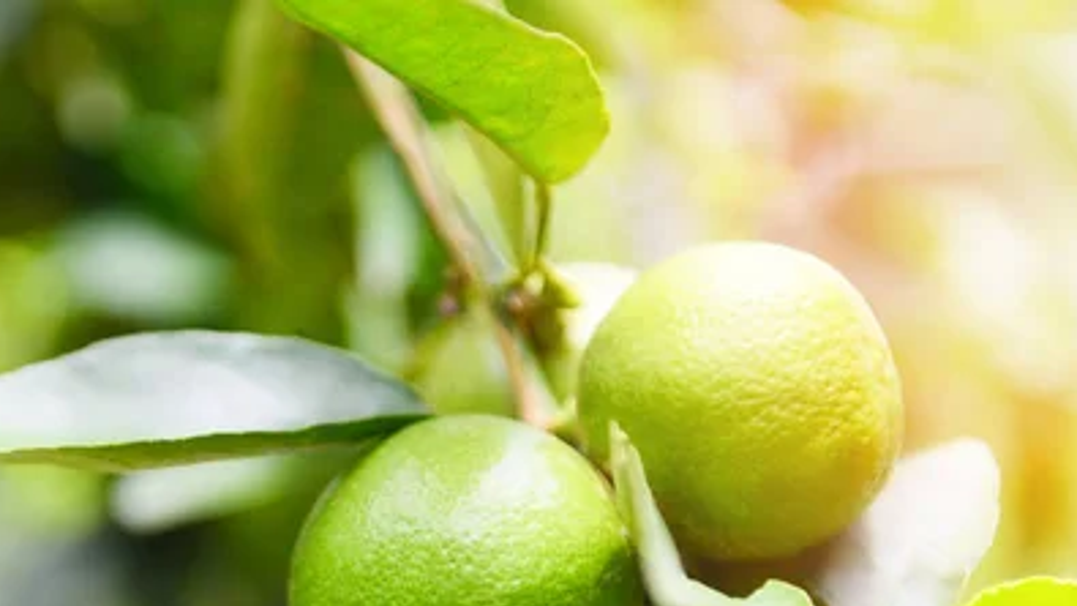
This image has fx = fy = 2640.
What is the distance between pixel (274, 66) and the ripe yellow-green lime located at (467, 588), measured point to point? A string stretched from pixel (274, 66) to the ripe yellow-green lime located at (467, 588) would measure 18.5 centimetres.
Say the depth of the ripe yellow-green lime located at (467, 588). In camera coordinates, the ripe yellow-green lime located at (467, 588) has a depth of 35.5 centimetres.
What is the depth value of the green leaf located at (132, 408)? The camera is separated from the green leaf located at (132, 408) by 35.3 centimetres.
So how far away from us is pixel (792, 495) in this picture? The depth of pixel (792, 495) is 35.6 centimetres.
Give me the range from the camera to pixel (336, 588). The image puts pixel (336, 588) at a depth of 36.3 centimetres.
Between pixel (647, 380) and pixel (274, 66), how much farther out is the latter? Seen from the camera, pixel (274, 66) lies further off than pixel (647, 380) by about 15.2 centimetres.
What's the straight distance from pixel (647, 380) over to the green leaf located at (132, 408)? The vector from pixel (647, 380) to the green leaf located at (132, 408) has a length of 7.0 centimetres.
